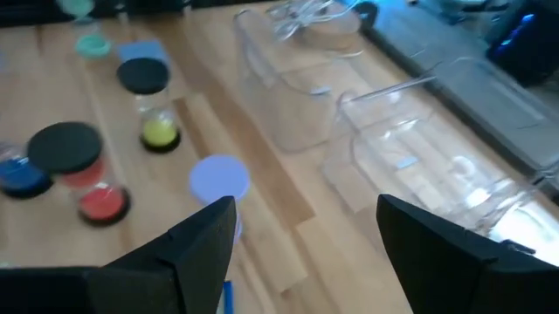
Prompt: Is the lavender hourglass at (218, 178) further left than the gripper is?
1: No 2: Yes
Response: 2

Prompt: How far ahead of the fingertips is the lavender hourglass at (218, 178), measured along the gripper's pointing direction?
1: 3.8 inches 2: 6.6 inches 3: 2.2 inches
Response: 1

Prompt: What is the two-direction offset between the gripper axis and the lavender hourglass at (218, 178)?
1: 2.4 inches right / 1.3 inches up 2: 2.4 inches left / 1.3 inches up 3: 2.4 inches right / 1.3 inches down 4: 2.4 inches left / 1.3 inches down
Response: 4

